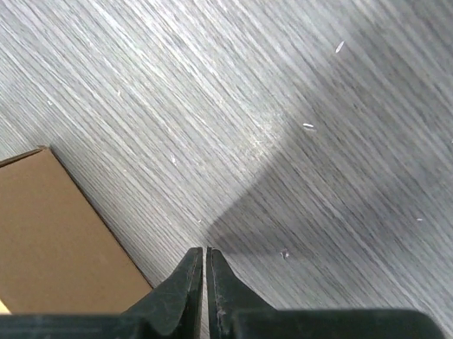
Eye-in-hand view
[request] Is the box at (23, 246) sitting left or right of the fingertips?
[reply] left
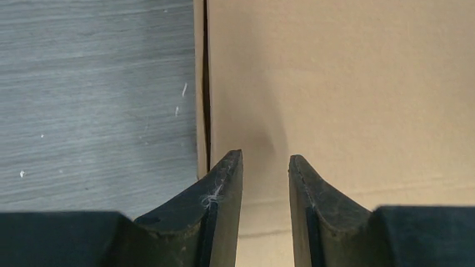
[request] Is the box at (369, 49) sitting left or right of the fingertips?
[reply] right
